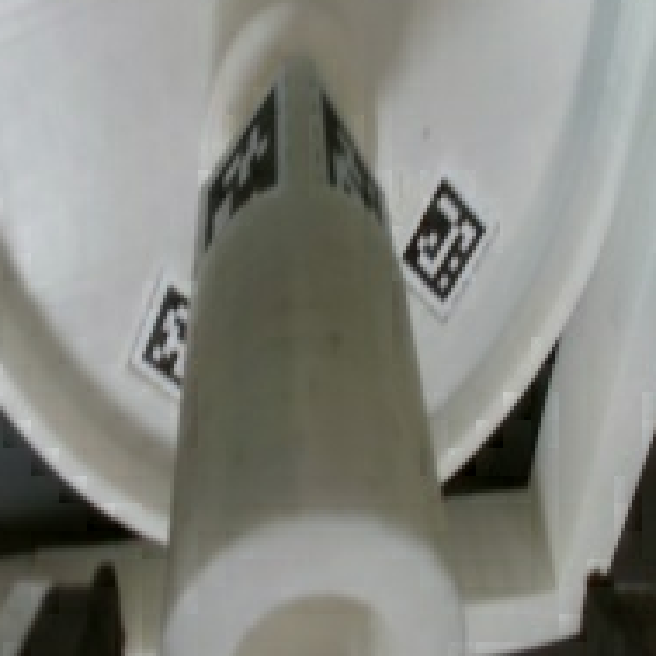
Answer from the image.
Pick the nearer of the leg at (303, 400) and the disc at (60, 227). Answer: The leg
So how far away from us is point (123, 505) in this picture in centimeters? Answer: 18.2 cm
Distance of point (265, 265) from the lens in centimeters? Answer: 8.6 cm
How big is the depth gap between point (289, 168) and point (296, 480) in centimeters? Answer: 2.7 cm
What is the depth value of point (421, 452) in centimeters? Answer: 7.9 cm
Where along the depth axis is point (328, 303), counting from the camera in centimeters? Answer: 8.1 cm
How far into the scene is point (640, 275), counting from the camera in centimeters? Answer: 17.4 cm
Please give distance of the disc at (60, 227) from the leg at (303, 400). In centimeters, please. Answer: 12.1 cm
